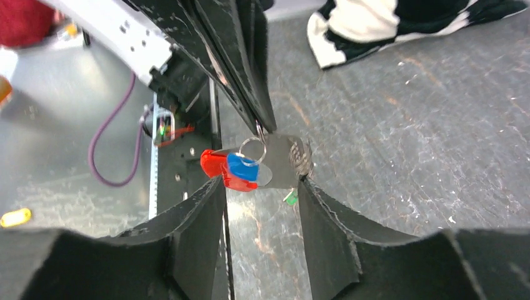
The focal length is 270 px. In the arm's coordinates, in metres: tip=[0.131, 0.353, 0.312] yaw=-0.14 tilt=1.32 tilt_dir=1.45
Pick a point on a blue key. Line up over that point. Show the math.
Blue key: at (244, 171)
Where the gripper would land: (274, 242)
Gap right in the image ~ -0.013 m
Gap up in the image ~ 0.014 m
Image right, in the arm's axes = (cos(yaw), sin(yaw)) = (cos(-0.14), sin(-0.14)) = (0.990, -0.140)
Image up, in the arm's axes = (-sin(yaw), cos(yaw)) = (0.140, 0.990)
Move = gap right * image right + gap up * image up = -0.013 * (0.990, -0.140) + 0.014 * (0.140, 0.990) = (-0.011, 0.016) m
Target = tip + move = (0.131, 0.353) + (-0.011, 0.016) = (0.120, 0.369) m
Length of the move = sqrt((-0.011)**2 + 0.016**2) = 0.019 m
Lined up to begin with (within 0.02 m)? 0.019 < 0.02, so yes
